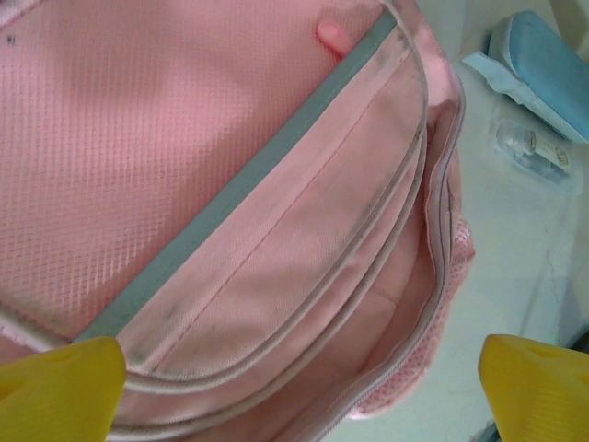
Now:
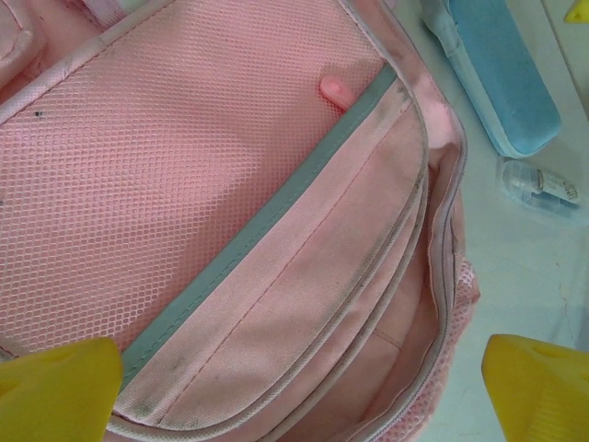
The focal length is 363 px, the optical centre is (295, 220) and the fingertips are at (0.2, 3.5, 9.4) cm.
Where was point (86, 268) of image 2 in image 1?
[72, 211]
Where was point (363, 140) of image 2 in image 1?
[363, 87]
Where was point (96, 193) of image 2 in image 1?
[79, 132]
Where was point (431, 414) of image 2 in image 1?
[426, 368]
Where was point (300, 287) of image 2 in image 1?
[299, 236]
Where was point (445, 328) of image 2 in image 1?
[443, 283]
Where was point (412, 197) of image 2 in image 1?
[412, 149]
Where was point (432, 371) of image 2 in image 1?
[428, 326]
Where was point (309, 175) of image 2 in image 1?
[307, 120]
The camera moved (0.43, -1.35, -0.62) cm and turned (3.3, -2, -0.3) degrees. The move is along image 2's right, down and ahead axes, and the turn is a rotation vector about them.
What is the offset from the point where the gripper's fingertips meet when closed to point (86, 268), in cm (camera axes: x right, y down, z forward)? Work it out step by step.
In image 1: (72, 211)
Lens distortion: small
Corrected for the turn = (72, 211) rotated by (-3.3, 2, 0.3) degrees = (89, 231)
Shift in y = 231 - 268 = -37 px
Pixels from centre = 231 - 220 = 11 px
Depth = (focal length * move down - pixels from centre * move ahead) / shift = (363 * (-1.35) - 11 * (-0.62)) / (-37) = (-490.05 - (-6.82)) / (-37) = -483.23 / (-37) = 13.1 cm
Right of the camera = (x - centre x) * depth / focal length = (86 - 295) * 13.1 / 363 = -7.5 cm
Down from the camera = (y - centre y) * depth / focal length = (268 - 220) * 13.1 / 363 = 1.7 cm
Offset = (right, down, depth) - fingertips = (-7.5, 1.7, 13.1) - (0.2, 3.5, 9.4) = (-7.7, -1.8, 3.7) cm
Between the fingers? no
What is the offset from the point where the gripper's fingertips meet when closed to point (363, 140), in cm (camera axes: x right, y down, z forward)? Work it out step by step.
In image 1: (363, 87)
Lens distortion: small
Corrected for the turn = (363, 87) rotated by (-3.3, 2, 0.3) degrees = (375, 110)
Shift in y = 110 - 140 = -30 px
Pixels from centre = 110 - 220 = -110 px
Depth = (focal length * move down - pixels from centre * move ahead) / shift = (363 * (-1.35) - (-110) * (-0.62)) / (-30) = (-490.05 - 68.2) / (-30) = -558.25 / (-30) = 18.6 cm
Right of the camera = (x - centre x) * depth / focal length = (363 - 295) * 18.6 / 363 = 3.5 cm
Down from the camera = (y - centre y) * depth / focal length = (140 - 220) * 18.6 / 363 = -4.1 cm
Offset = (right, down, depth) - fingertips = (3.5, -4.1, 18.6) - (0.2, 3.5, 9.4) = (3.3, -7.6, 9.2) cm
Between the fingers? no
